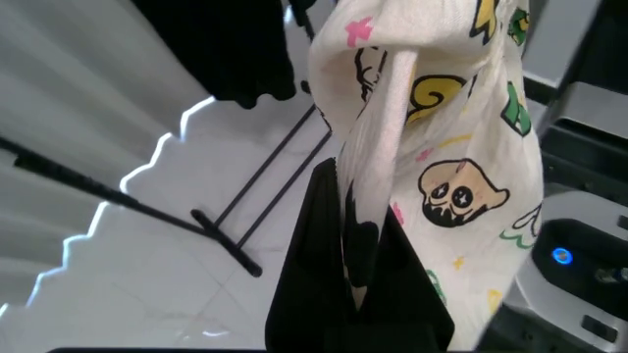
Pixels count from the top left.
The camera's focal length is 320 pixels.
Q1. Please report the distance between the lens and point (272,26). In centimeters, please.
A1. 75.3 cm

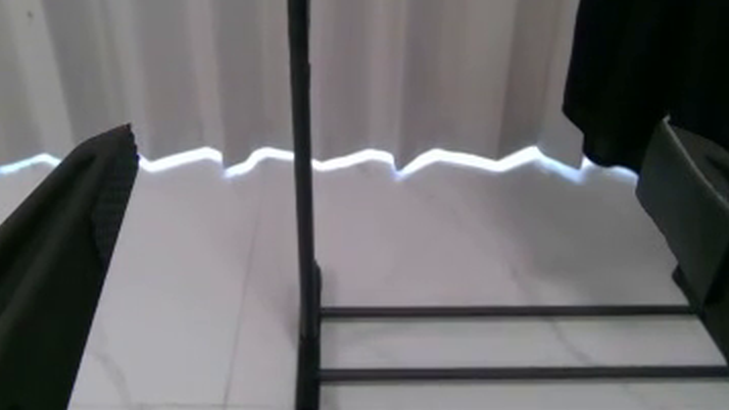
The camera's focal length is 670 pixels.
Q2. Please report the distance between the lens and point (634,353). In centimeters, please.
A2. 116.8 cm

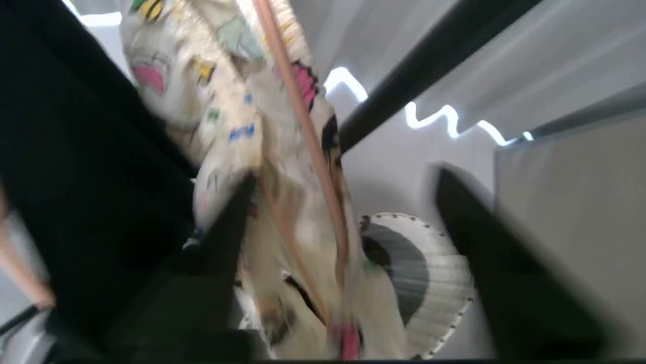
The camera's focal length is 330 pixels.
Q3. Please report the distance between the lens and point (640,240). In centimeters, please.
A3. 89.9 cm

